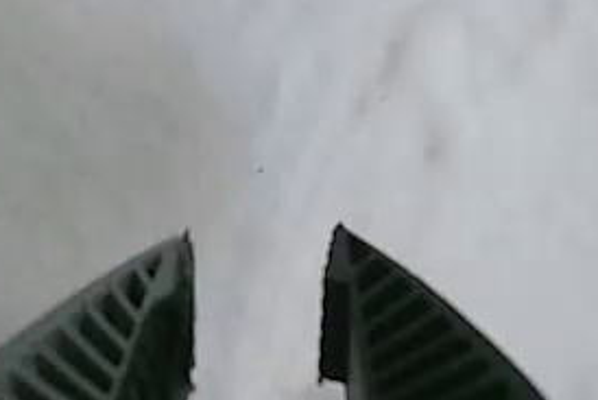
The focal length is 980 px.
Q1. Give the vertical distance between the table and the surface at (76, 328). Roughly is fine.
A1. 6 cm

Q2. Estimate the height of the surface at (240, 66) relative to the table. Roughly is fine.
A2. 0 cm

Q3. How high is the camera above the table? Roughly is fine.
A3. 17 cm

